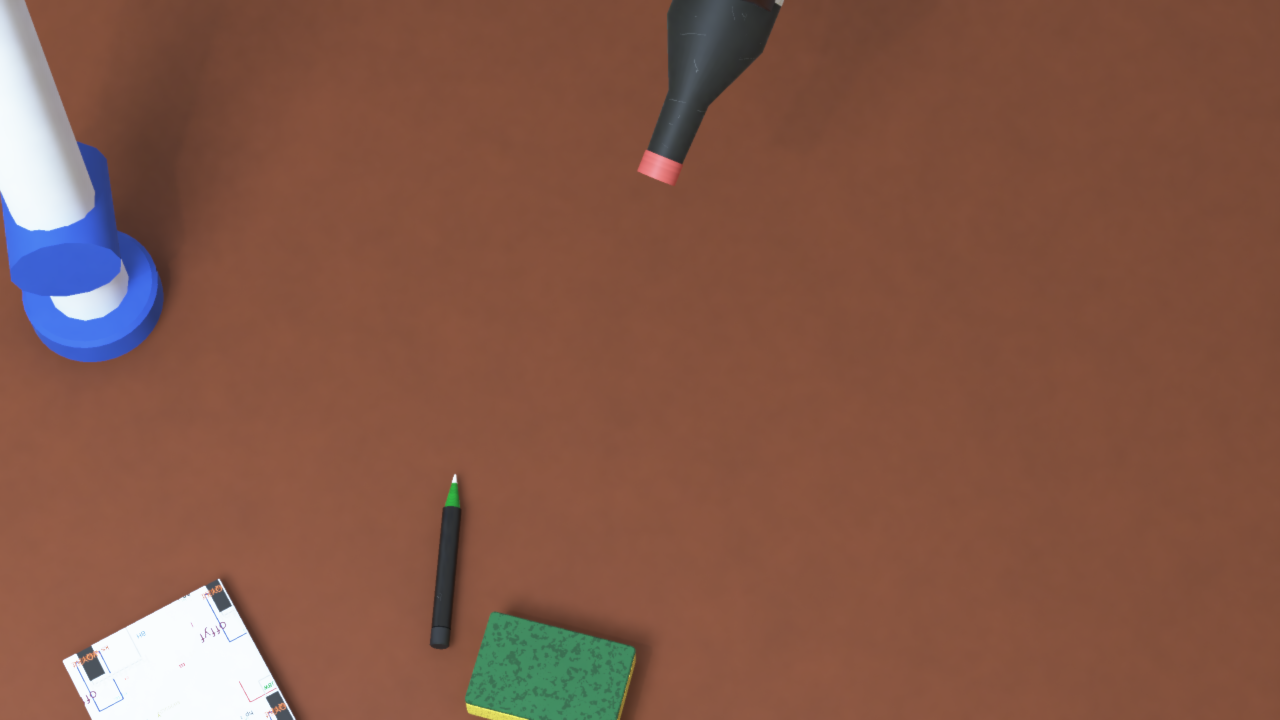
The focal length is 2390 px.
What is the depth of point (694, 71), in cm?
173.8
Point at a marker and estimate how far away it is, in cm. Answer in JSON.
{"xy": [446, 570], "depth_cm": 185.9}
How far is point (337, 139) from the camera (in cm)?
203.9
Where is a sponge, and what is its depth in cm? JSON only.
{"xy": [547, 673], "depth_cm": 180.6}
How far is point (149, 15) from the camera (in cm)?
209.1
